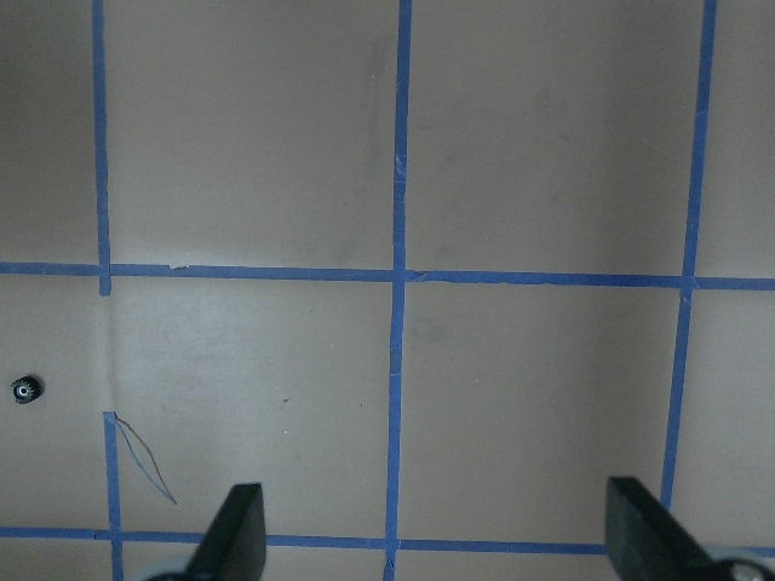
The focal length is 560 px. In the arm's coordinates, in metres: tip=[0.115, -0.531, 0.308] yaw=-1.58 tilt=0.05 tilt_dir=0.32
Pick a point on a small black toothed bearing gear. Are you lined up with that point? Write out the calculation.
Small black toothed bearing gear: at (28, 387)
Going straight down, the gripper lands at: (411, 334)
Gap right in the picture ≈ -0.327 m
Gap up in the picture ≈ -0.037 m
Picture right, in the arm's axes = (cos(yaw), sin(yaw)) = (cos(-1.58), sin(-1.58)) = (-0.009, -1.000)
Picture up, in the arm's axes = (-sin(yaw), cos(yaw)) = (1.000, -0.009)
Move = gap right × picture right + gap up × picture up = -0.327 × (-0.009, -1.000) + (-0.037) × (1.000, -0.009) = (-0.034, 0.327) m
Target = tip + move = (0.115, -0.531) + (-0.034, 0.327) = (0.081, -0.204) m
Distance to move = √((-0.034)² + 0.327²) = 0.329 m
Lined up (within 0.02 m)? 0.329 ≥ 0.02, so no
